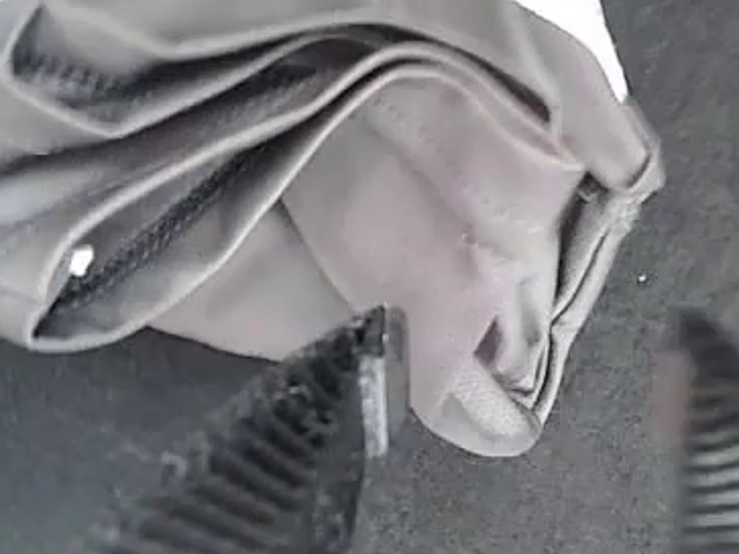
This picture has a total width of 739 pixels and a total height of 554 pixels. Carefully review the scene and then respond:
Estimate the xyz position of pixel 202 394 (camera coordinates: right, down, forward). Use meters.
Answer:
(-0.042, 0.029, 0.241)

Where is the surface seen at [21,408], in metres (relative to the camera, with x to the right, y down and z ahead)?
(-0.089, 0.033, 0.249)

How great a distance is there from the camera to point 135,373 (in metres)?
0.243

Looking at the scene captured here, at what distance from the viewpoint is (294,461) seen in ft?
0.335

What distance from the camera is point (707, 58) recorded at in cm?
20.8

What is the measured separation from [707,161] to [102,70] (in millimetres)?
142

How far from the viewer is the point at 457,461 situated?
254 millimetres

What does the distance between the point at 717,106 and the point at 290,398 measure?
0.147m

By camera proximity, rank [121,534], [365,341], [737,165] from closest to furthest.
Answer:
[121,534]
[365,341]
[737,165]

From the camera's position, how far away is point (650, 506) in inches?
10.16

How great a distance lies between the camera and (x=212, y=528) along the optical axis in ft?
0.302

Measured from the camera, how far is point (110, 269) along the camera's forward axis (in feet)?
0.554

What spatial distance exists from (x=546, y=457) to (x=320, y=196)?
11.7 cm

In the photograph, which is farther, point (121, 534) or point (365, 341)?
point (365, 341)

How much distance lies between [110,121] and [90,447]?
123 mm

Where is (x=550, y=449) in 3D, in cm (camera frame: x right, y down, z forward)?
(4.9, 4.6, 25.2)

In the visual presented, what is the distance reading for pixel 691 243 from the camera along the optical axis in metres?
0.227

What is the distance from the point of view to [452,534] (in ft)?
0.866

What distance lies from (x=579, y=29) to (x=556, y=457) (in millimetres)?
135

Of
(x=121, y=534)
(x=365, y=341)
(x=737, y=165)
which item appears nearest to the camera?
(x=121, y=534)

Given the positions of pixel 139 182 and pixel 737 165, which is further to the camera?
pixel 737 165

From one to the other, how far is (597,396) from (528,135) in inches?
4.34
